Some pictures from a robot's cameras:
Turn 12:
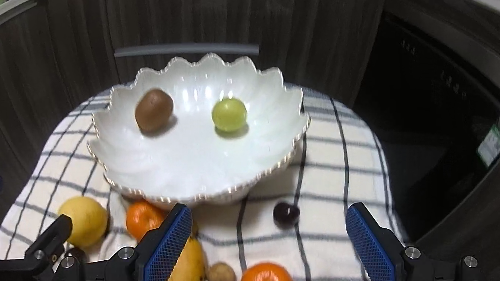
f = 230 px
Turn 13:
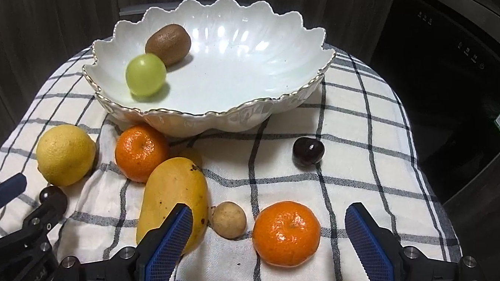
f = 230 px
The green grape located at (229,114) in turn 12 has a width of 4.8cm.
